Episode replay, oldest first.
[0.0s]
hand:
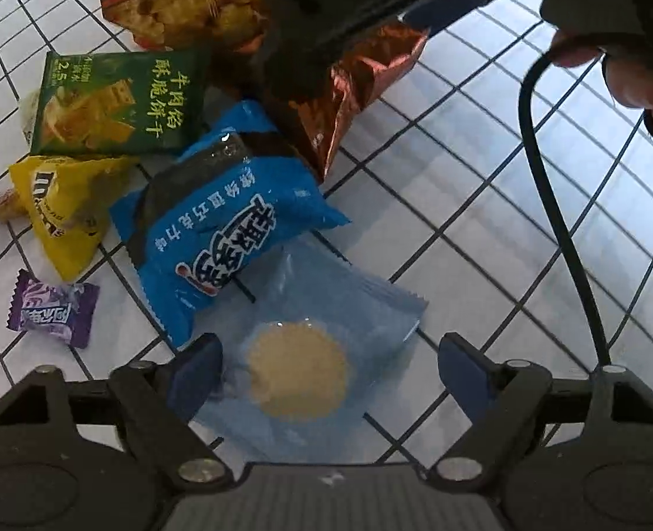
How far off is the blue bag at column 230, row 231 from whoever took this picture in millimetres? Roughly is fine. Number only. 145
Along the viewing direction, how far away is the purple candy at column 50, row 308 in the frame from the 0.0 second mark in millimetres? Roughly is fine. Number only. 162
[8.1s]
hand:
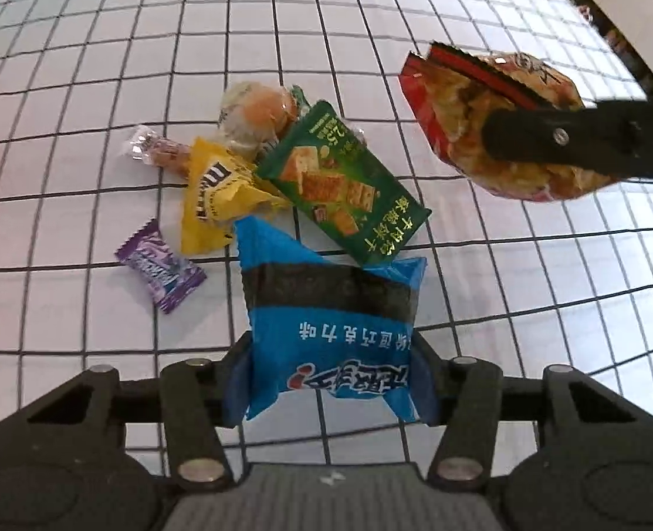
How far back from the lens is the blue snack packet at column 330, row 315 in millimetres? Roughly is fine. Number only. 129
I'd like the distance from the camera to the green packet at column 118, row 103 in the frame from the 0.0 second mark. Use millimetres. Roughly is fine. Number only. 165
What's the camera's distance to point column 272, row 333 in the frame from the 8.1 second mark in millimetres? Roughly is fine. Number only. 129
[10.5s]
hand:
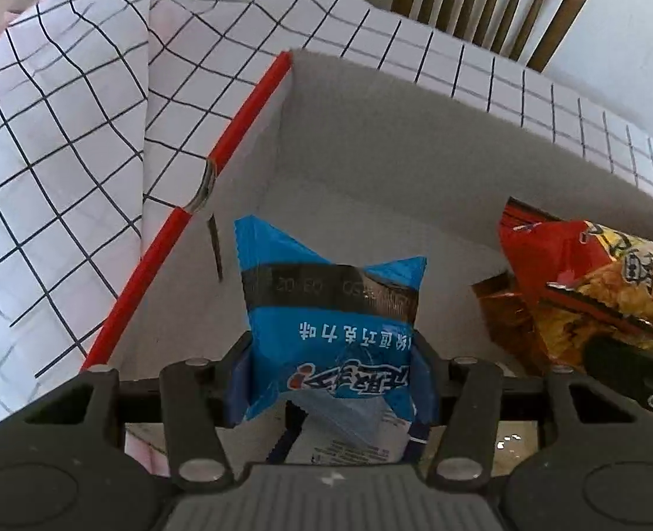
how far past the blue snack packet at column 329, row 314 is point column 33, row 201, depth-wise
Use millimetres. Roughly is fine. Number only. 133
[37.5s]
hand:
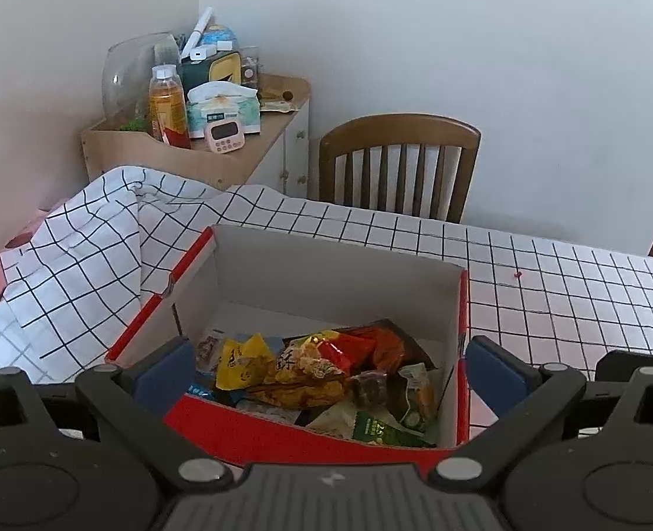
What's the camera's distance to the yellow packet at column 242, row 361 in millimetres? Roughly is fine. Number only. 382
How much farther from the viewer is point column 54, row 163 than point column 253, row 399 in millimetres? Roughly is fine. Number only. 274
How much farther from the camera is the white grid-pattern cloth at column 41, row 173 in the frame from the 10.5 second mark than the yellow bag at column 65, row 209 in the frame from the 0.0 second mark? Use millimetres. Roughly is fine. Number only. 115
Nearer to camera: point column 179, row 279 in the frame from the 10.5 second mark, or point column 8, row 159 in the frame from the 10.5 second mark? point column 179, row 279 in the frame from the 10.5 second mark
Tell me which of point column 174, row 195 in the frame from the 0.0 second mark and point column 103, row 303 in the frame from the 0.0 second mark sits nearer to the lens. point column 174, row 195 in the frame from the 0.0 second mark
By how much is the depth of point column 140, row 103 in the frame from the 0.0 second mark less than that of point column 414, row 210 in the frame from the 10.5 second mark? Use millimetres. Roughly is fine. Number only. 137
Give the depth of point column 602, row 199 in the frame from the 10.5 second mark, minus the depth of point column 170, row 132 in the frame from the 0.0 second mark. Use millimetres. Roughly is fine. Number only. 64
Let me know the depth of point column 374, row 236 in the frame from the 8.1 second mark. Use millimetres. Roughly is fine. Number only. 220
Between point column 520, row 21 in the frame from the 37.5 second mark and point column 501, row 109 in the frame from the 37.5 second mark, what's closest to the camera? point column 520, row 21 in the frame from the 37.5 second mark
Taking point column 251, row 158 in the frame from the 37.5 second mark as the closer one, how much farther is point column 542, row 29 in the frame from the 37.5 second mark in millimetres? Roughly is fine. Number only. 173
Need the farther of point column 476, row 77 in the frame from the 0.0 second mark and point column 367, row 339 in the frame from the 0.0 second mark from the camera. point column 476, row 77 in the frame from the 0.0 second mark
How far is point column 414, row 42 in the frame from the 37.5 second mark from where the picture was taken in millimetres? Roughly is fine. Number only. 1074
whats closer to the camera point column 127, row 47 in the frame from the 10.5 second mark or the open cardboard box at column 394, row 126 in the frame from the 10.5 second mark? open cardboard box at column 394, row 126 in the frame from the 10.5 second mark
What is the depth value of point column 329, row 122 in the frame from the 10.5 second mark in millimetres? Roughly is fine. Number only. 264
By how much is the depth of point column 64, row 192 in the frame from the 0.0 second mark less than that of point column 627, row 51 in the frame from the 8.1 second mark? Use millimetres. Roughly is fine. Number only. 1550
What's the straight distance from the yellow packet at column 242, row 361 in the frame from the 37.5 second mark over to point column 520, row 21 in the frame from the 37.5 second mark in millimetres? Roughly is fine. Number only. 1119
